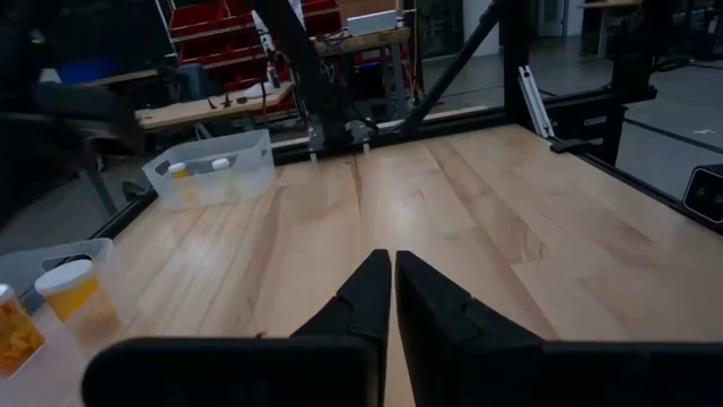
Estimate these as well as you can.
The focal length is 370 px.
Question: Would a gripper entering from the left border of the photo reach the bottle near [20, 338] sooner than one entering from the right border?
Answer: Yes

Question: If the gripper moved sideways into the white cap near [61, 278], which side of the gripper, left or right, would trail behind the contact, as the camera sees it?
Answer: Right

